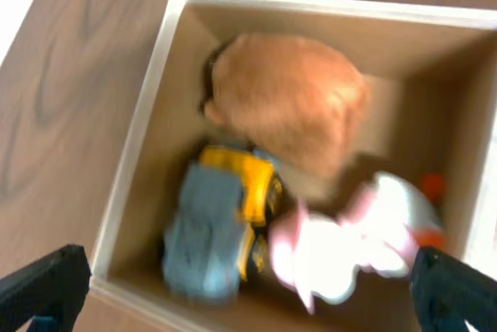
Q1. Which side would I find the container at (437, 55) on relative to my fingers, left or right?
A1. The answer is right.

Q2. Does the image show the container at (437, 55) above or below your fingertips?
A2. The container at (437, 55) appears above the fingertips in the image.

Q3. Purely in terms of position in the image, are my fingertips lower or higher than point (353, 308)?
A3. In the image, the fingertips appear higher than point (353, 308).

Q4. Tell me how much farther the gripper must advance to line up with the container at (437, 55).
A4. 5 in along the approach axis.

